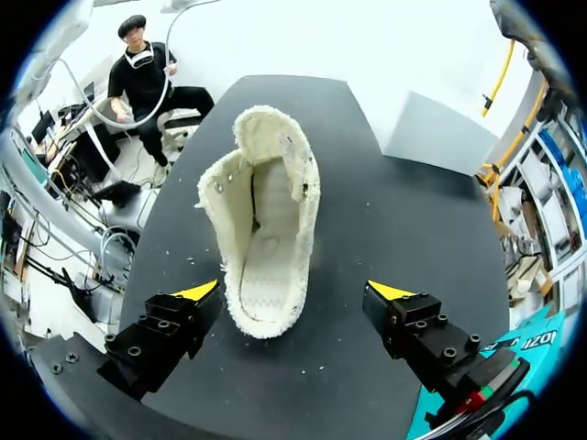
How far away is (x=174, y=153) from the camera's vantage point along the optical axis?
133.3cm

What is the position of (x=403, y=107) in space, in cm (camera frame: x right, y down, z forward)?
(17.1, -17.4, 23.4)

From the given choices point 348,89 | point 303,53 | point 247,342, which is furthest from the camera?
point 303,53

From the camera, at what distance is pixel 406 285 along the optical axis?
8.06 inches

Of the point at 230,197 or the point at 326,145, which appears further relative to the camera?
the point at 326,145

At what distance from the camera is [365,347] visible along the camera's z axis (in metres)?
0.168

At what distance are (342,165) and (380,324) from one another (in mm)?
259

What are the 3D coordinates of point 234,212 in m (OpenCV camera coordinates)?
(-0.059, -0.005, 0.182)

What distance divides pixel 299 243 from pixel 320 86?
1.704 feet

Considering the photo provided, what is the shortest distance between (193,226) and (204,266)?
0.190 ft

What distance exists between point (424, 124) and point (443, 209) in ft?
0.499

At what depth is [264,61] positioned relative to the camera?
3.548 feet

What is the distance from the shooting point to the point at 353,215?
25.3cm

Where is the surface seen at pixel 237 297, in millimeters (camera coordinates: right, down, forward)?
(-50, 69, 152)

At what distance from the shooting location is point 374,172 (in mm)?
296

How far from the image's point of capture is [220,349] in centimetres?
16.0

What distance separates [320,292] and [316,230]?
0.077 metres

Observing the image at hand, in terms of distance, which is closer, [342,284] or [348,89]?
[342,284]

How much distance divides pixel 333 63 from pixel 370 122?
3.744ft

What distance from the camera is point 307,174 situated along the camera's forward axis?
0.472ft

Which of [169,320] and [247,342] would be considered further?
[247,342]

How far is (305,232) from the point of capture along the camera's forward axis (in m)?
0.153

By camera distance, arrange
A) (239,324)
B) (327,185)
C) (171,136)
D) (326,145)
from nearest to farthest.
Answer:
(239,324)
(327,185)
(326,145)
(171,136)
